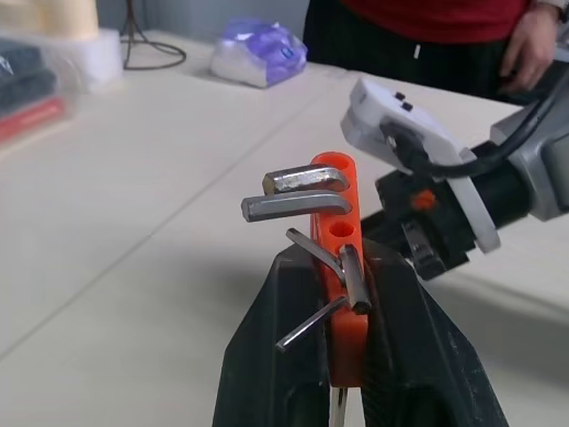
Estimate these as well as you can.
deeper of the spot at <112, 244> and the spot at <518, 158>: The spot at <112, 244>
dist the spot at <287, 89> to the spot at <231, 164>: 237 mm
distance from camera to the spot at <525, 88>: 712 mm
